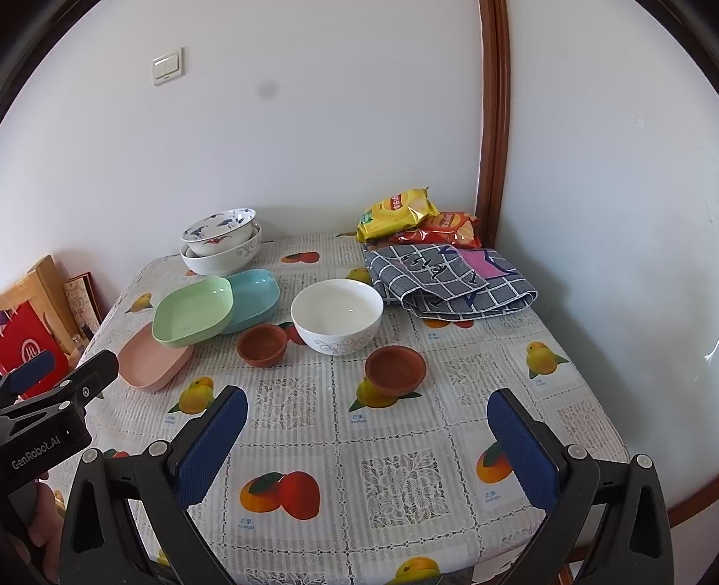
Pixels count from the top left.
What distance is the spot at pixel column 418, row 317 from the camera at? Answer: 435 mm
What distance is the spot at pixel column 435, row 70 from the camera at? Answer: 525 mm
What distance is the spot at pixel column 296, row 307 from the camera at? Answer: 380 mm
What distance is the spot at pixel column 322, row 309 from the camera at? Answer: 417 mm
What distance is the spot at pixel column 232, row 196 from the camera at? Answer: 639 mm
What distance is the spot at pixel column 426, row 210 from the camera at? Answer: 554 mm
